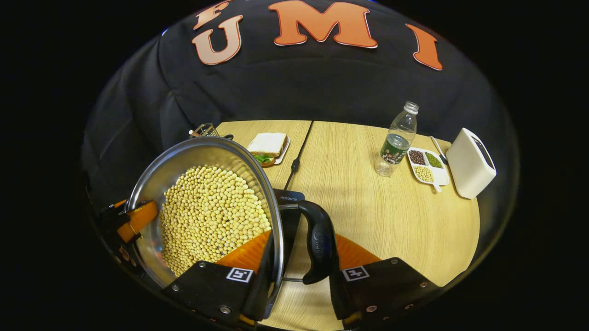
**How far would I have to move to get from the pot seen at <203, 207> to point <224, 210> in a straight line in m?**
0.040 m.

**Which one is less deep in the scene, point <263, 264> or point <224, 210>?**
Point <263, 264>.

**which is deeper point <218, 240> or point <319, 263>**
Point <218, 240>.

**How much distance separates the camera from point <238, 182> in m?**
0.201 m.

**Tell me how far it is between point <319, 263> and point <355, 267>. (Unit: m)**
0.032 m.

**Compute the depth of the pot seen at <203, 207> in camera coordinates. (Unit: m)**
0.182 m.

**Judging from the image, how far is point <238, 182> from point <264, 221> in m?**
0.077 m.

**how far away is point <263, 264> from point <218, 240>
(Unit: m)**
0.110 m.

